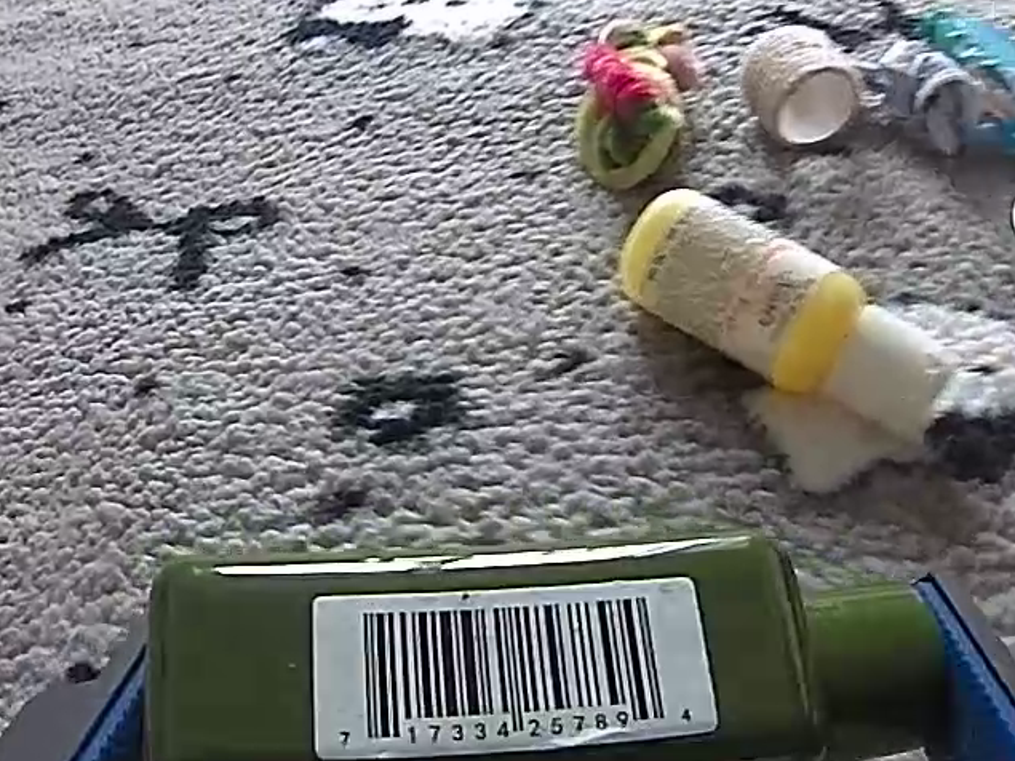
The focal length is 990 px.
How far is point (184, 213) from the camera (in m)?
0.28
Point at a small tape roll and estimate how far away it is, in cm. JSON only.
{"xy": [804, 95], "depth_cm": 30.2}
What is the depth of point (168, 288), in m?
0.26
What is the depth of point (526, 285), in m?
0.26
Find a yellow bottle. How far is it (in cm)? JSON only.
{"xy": [707, 269], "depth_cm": 22.4}
